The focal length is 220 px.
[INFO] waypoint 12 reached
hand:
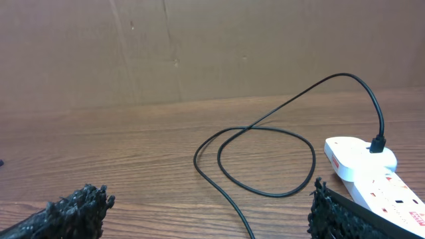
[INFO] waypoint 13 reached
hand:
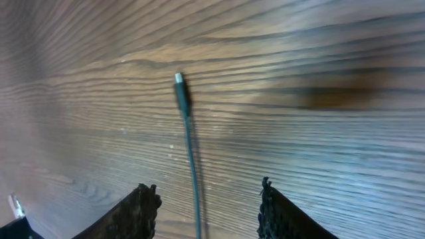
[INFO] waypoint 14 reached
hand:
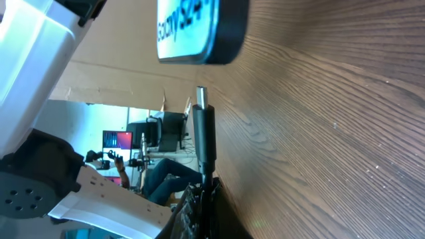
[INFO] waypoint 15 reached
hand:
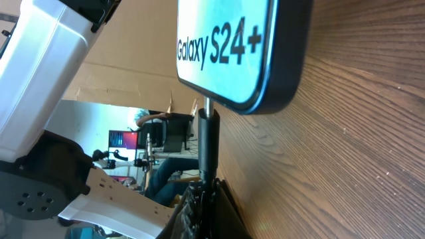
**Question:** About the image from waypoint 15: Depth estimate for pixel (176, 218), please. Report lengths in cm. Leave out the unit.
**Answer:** 6.5

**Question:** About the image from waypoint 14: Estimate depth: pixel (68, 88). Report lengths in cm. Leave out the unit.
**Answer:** 70.8

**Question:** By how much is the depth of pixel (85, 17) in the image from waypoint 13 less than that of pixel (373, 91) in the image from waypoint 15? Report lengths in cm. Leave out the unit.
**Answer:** 4.0

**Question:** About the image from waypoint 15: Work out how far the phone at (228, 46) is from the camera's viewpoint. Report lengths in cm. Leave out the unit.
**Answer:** 4.7

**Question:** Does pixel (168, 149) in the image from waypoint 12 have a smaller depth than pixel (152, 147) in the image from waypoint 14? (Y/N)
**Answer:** Y.

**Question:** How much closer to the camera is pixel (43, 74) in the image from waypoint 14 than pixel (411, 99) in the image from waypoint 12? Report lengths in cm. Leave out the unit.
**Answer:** 28.7

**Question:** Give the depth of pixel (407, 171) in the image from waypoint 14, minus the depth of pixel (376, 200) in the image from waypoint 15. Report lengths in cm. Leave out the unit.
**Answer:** -3.0

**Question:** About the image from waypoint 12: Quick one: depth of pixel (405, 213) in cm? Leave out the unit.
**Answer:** 23.6

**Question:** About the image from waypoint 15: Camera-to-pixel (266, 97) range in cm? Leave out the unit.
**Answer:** 3.8

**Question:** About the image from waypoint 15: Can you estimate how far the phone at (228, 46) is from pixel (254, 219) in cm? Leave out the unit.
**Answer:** 45.6

